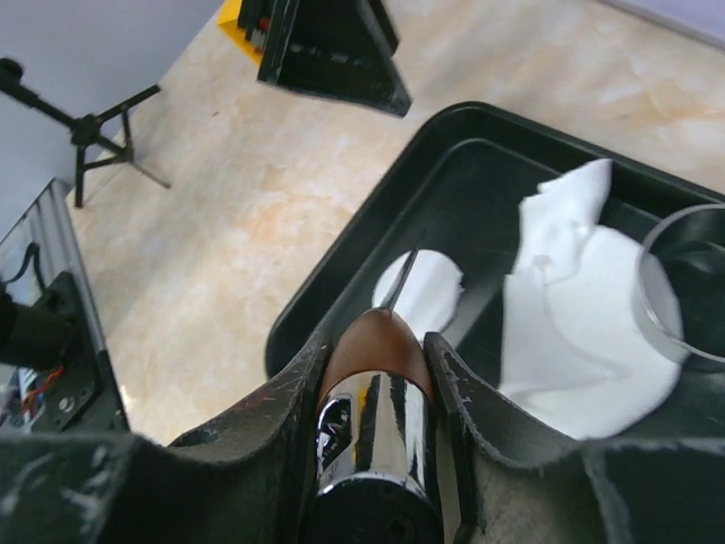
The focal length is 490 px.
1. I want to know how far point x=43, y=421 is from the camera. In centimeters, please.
51 cm
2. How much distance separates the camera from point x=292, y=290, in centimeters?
39 cm
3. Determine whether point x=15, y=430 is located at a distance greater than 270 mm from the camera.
Yes
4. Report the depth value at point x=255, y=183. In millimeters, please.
471 mm
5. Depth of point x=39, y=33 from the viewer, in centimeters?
63 cm
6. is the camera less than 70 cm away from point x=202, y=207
Yes
